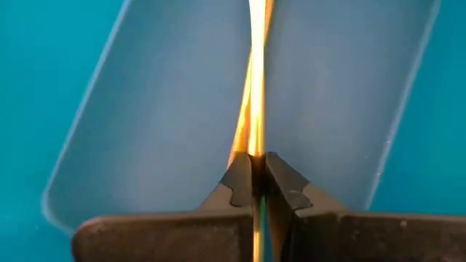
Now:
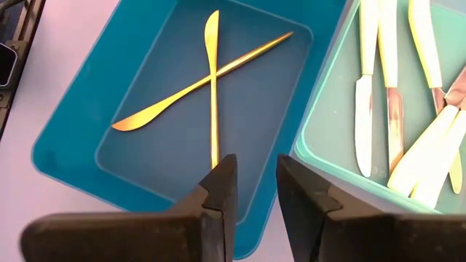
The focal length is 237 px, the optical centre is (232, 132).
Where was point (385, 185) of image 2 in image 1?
out of view
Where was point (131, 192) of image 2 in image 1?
out of view
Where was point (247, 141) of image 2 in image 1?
[332, 171]
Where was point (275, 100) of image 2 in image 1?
[385, 77]
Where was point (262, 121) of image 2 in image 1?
[360, 127]
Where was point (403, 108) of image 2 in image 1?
out of view
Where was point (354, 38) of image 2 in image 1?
out of view
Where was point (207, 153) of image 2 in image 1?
hidden
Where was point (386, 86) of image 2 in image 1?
out of view
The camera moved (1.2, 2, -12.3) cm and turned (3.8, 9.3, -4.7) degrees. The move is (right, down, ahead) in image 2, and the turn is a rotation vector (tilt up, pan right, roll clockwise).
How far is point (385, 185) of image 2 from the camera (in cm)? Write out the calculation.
Same point in image 1: out of view, so can't triangulate
Estimated depth: about 23.0 cm
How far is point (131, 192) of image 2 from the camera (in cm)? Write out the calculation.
Same point in image 1: out of view, so can't triangulate
Estimated depth: about 21.6 cm
